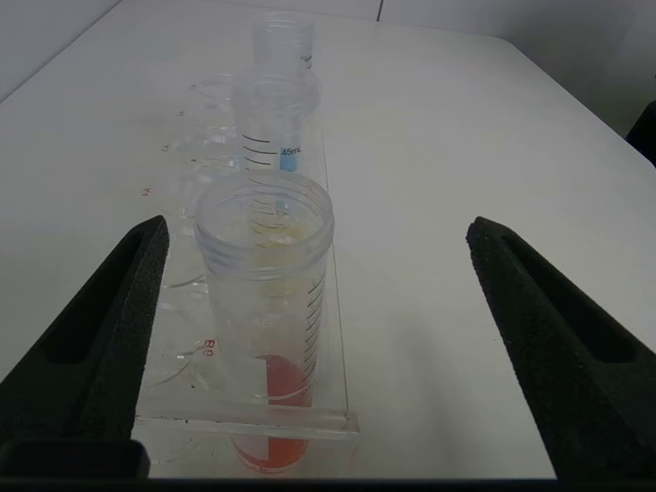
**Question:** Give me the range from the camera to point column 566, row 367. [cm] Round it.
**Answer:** 9 cm.

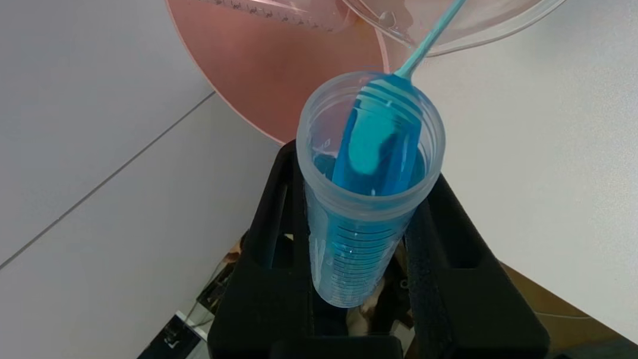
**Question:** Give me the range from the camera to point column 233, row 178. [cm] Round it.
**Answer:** 58 cm.

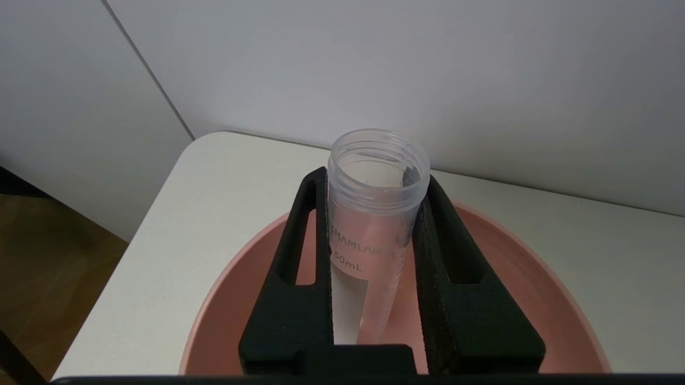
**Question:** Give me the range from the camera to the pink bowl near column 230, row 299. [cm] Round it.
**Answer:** 14 cm.

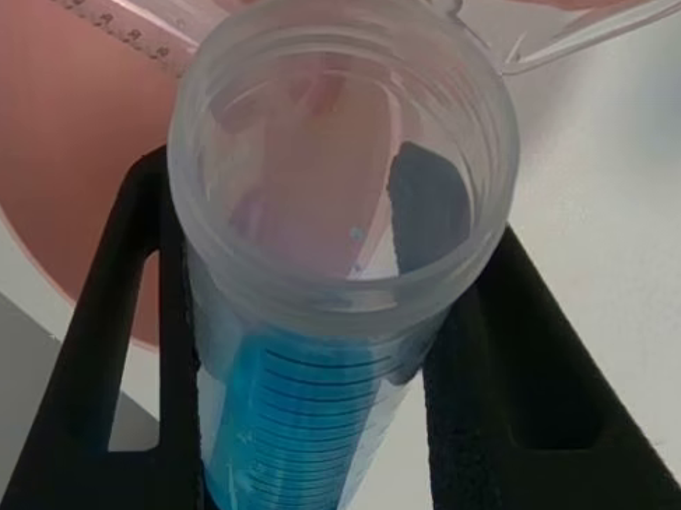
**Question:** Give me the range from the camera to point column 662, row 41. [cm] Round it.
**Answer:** 25 cm.

